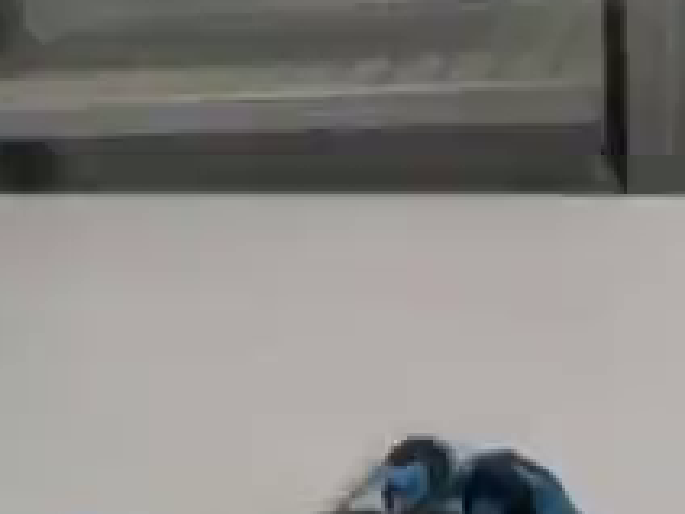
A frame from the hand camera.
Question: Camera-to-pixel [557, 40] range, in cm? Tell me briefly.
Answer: 116.5 cm from the camera.

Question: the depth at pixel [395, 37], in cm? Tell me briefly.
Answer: 126.4 cm or so.

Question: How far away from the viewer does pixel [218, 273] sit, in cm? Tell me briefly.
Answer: About 53.8 cm from the camera.

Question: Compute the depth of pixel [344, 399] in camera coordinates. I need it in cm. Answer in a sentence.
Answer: Its depth is about 40.7 cm.

